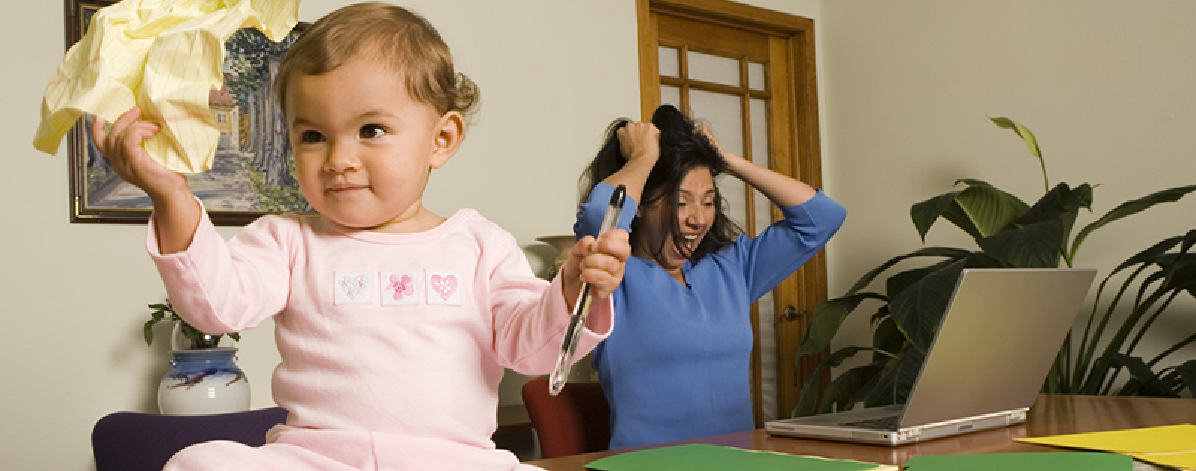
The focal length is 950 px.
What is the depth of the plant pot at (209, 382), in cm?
243.6
